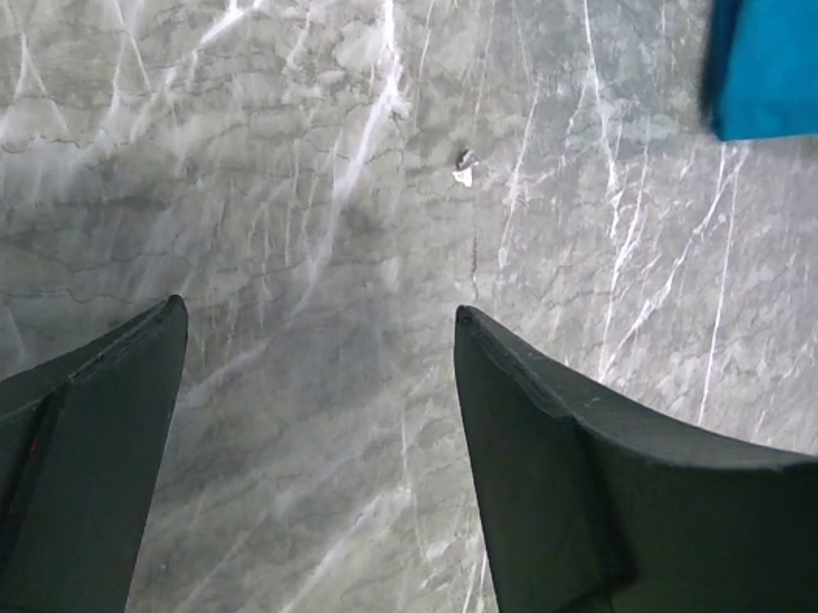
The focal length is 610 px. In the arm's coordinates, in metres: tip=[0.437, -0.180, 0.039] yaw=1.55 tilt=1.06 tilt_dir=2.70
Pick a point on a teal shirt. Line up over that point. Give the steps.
Teal shirt: at (775, 16)
Going straight down, the gripper lands at: (268, 309)
Gap right in the picture ≈ 0.257 m
Gap up in the picture ≈ 0.138 m
Picture right, in the arm's axes = (cos(yaw), sin(yaw)) = (cos(1.55), sin(1.55)) = (0.021, 1.000)
Picture up, in the arm's axes = (-sin(yaw), cos(yaw)) = (-1.000, 0.021)
Move = gap right × picture right + gap up × picture up = 0.257 × (0.021, 1.000) + 0.138 × (-1.000, 0.021) = (-0.133, 0.260) m
Goal = tip + move = (0.437, -0.180) + (-0.133, 0.260) = (0.304, 0.080) m
Distance to move = √((-0.133)² + 0.260²) = 0.292 m
Lined up before moving (within 0.02 m)? 0.292 ≥ 0.02, so no
